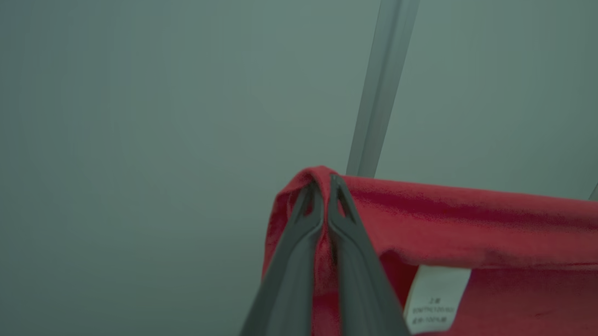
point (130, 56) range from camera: 318 millimeters
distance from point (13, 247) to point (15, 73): 237 millimeters
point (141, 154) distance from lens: 367 millimeters
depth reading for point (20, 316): 397 millimeters
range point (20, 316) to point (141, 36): 460 millimeters
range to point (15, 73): 289 millimeters
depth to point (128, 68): 322 millimeters
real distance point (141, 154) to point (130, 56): 123 millimeters
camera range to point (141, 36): 312 millimeters
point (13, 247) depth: 359 millimeters
